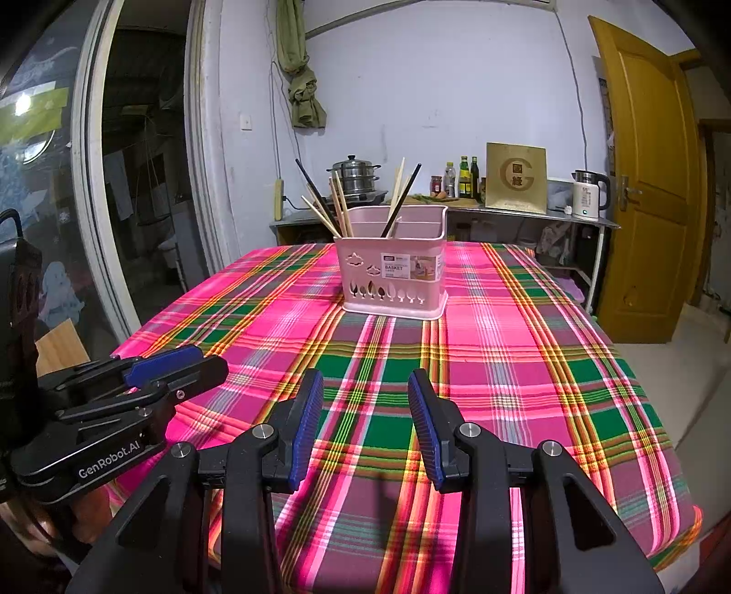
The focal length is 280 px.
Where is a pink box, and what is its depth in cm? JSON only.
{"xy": [394, 277], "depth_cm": 36.6}
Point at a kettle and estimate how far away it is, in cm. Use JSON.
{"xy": [587, 207], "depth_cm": 93.3}
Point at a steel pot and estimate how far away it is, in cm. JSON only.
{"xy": [356, 174], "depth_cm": 138.4}
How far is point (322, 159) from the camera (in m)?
1.694
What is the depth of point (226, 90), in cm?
94.3
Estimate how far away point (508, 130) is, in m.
1.254
